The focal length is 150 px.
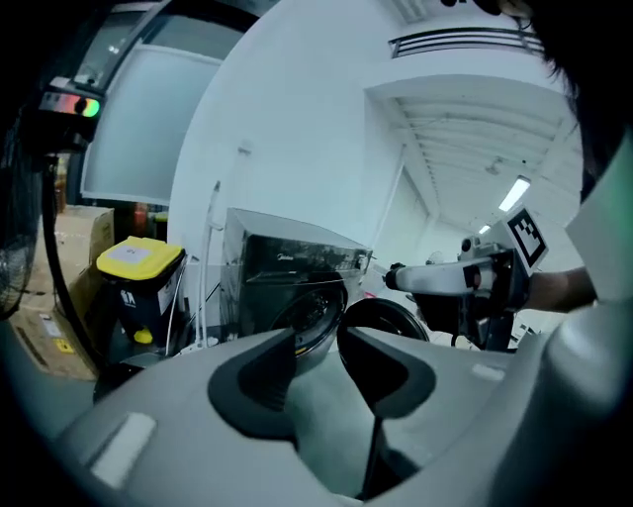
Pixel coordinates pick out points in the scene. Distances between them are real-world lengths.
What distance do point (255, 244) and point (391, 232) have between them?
2.87 m

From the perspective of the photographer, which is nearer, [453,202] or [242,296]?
[242,296]

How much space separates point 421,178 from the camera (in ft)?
8.20

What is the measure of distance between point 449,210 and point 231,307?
18.121ft

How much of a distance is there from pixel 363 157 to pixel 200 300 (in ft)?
5.82

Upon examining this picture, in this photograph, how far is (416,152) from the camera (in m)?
1.84

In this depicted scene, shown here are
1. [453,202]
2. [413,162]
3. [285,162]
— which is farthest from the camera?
[453,202]

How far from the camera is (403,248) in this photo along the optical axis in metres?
3.58

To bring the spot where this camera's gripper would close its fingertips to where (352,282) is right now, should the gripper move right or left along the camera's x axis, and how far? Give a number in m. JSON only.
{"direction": "right", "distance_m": 0.148}

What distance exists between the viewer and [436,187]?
281.7 centimetres

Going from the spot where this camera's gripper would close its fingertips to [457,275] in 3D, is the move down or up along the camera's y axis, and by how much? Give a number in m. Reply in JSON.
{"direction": "up", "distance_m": 0.036}

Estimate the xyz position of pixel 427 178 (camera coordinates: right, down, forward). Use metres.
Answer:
(2.282, -1.632, 2.512)

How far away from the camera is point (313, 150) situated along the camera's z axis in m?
1.01

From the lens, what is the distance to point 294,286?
1.481ft

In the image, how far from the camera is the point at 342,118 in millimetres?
1015

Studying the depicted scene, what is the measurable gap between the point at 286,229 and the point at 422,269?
0.46 m

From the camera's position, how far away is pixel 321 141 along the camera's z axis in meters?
1.02

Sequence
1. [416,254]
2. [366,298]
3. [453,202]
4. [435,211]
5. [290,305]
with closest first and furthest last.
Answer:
[290,305], [366,298], [453,202], [435,211], [416,254]

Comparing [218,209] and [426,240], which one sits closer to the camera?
[218,209]

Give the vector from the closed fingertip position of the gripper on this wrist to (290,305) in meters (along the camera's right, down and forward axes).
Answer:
(-0.105, 0.112, 0.372)

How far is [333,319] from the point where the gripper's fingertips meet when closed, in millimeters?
690

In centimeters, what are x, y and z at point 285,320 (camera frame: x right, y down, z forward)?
(-12.5, 23.7, 51.7)

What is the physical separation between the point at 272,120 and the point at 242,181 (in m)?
0.46

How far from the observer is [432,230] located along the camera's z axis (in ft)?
14.81

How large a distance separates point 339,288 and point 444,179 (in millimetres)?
3467

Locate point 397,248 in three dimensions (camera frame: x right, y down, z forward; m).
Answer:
(1.837, -0.194, 3.272)
